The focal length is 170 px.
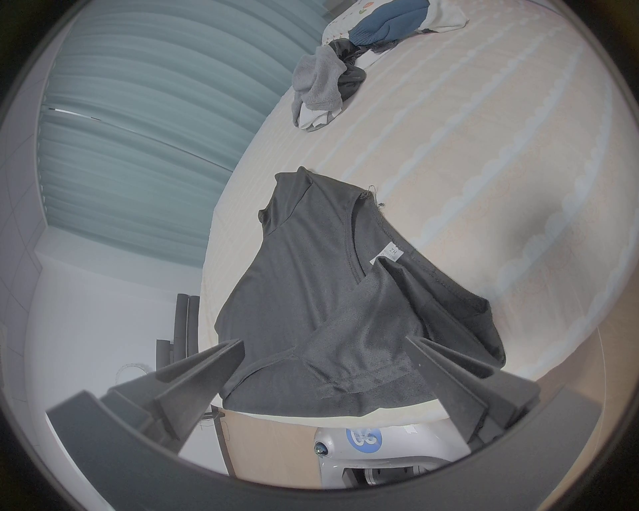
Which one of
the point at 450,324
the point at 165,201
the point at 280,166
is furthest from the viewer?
the point at 165,201

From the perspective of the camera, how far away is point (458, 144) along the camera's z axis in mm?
132

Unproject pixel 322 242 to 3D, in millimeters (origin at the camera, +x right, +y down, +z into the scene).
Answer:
(5, -18, 241)

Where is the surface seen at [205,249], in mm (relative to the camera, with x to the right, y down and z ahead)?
(-1529, -88, 2070)

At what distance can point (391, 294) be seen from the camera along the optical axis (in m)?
0.15

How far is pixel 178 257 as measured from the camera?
2.01 metres

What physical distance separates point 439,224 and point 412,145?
0.11 m

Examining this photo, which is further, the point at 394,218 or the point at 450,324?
the point at 394,218

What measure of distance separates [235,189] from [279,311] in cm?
84.9

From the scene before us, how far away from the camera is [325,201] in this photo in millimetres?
255

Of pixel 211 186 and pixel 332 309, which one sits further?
pixel 211 186

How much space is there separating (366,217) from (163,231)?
240.1 cm

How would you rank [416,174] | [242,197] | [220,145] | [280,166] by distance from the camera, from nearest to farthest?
1. [416,174]
2. [280,166]
3. [242,197]
4. [220,145]

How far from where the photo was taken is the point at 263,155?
63.0 cm

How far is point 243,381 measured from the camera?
324 mm

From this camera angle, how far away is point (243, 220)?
1.834 feet

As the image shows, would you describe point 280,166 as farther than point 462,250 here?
Yes

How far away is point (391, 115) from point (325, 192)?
16.1cm

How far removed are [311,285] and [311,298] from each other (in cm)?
1.7

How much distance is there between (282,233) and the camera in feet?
1.08

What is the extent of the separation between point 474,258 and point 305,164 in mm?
343

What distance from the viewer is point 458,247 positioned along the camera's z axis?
4.93 inches

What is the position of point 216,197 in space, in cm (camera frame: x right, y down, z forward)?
(-104.5, -59.5, 155.0)
